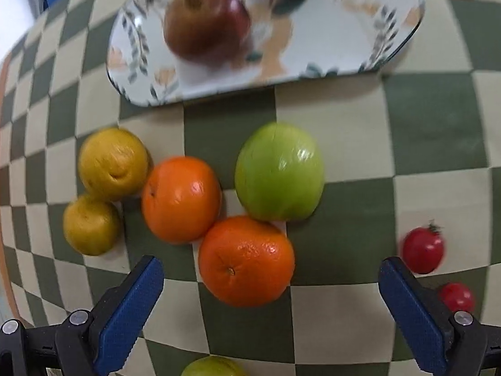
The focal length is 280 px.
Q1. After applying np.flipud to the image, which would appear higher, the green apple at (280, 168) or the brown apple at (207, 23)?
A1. the green apple

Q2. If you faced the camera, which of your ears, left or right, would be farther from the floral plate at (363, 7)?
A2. right

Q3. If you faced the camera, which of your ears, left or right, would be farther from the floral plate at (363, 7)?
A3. right

